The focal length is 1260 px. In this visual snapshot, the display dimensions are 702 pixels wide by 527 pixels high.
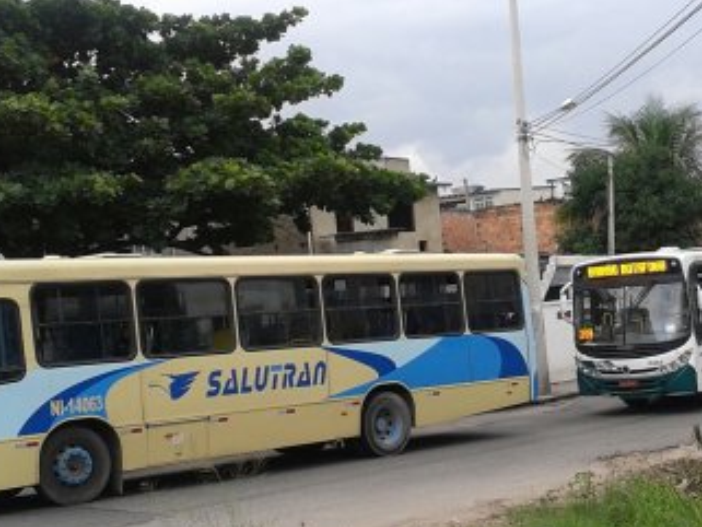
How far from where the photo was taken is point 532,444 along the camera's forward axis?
17384 millimetres

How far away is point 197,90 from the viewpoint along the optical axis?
20.8 metres

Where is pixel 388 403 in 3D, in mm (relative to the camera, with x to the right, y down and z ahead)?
(516, 1924, 17376)

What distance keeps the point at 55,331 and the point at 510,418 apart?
1055 cm

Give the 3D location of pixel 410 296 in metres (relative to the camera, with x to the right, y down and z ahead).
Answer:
(0.83, 0.46, 17.74)

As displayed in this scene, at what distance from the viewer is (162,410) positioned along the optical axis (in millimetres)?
14860

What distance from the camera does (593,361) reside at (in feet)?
68.2

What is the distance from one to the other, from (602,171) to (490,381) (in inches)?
1037

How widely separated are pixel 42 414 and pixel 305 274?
4.05 m

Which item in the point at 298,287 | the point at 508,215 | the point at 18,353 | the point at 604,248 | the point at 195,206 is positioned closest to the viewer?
the point at 18,353

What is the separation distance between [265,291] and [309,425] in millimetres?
1820

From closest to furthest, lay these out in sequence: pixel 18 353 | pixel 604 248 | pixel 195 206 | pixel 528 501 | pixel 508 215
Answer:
pixel 528 501 < pixel 18 353 < pixel 195 206 < pixel 604 248 < pixel 508 215

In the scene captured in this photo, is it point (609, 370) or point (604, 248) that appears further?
point (604, 248)

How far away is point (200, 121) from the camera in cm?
2046

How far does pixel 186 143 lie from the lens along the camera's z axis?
20.7m

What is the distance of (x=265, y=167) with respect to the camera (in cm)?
2052

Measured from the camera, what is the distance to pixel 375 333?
17190 millimetres

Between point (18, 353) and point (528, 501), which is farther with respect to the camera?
point (18, 353)

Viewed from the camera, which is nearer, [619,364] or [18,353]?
[18,353]

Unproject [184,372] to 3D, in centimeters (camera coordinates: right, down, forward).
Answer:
(-194, 128, 1505)

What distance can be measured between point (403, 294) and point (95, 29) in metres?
6.95

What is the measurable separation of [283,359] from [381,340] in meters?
1.75

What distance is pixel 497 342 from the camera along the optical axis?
1885 centimetres
